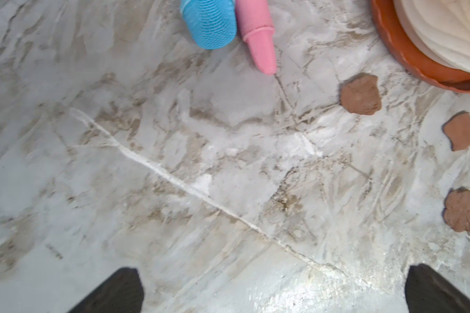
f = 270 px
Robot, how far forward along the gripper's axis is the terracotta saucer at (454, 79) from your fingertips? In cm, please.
about 22.4 cm
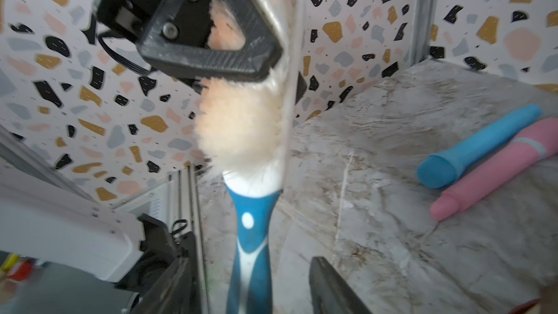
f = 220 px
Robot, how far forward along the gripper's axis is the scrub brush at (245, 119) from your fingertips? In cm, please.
about 2.0 cm
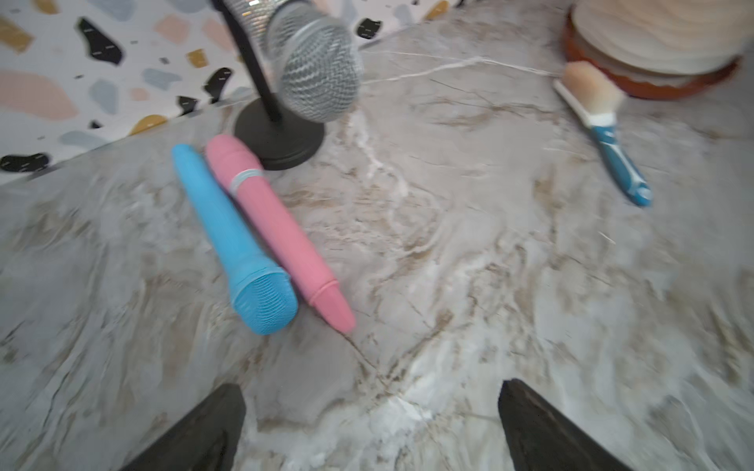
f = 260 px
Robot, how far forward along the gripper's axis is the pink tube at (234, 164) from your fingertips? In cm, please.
about 20.1 cm
